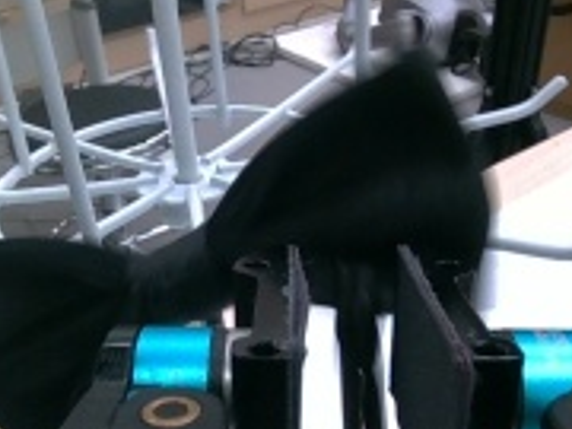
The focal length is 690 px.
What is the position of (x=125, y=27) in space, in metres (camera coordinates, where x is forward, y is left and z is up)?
(2.619, 0.596, 0.690)

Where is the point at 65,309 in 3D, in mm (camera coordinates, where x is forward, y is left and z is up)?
(125, 40, -18)

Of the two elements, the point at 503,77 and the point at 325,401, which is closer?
the point at 325,401

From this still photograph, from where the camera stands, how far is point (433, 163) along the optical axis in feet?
0.389

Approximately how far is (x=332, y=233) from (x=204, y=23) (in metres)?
2.838

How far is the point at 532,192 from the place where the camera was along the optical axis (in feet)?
1.847

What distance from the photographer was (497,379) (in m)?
0.076

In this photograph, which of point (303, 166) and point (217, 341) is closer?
point (217, 341)

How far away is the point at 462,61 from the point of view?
2.451 meters

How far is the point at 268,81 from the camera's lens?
8.426 ft

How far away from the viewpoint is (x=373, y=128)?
0.120 metres

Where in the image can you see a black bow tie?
(354, 192)

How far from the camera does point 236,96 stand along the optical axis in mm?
2466

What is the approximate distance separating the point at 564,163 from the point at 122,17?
224.9 cm

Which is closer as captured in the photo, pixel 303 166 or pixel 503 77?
pixel 303 166

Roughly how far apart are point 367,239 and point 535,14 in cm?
136.4

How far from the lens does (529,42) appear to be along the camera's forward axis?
4.517 ft

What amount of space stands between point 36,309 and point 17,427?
0.024 meters
